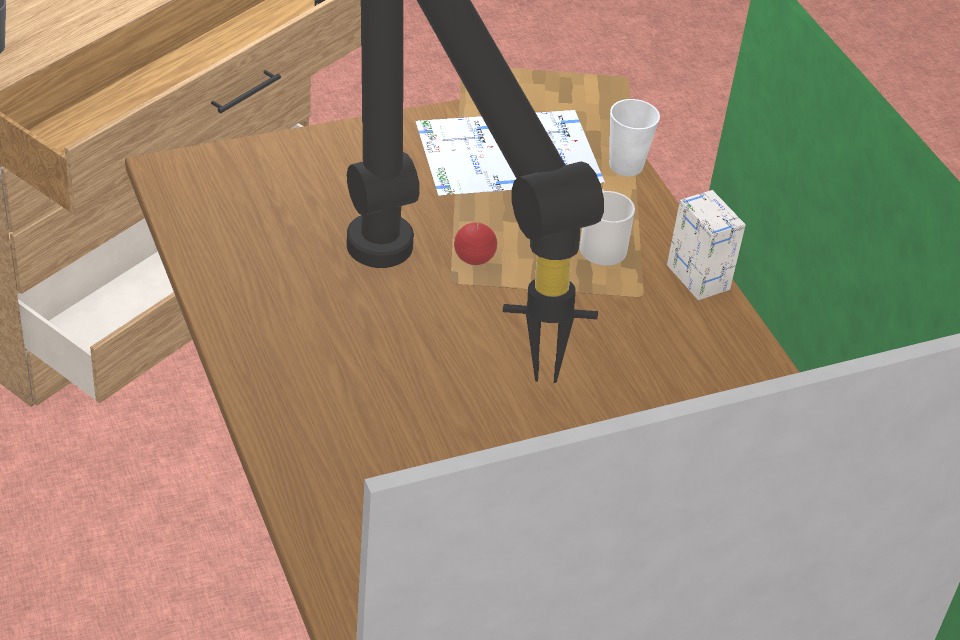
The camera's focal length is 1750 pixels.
The mug @ x=609, y=232 has a depth from the camera of 285 cm.
The scene depth at the surface at x=700, y=238 is 279 cm.
Judging by eye, the cup @ x=631, y=135 is 300 cm from the camera.
In the comparison between the box @ x=705, y=244 and the surface at x=36, y=42, the closer to the camera is the box @ x=705, y=244.
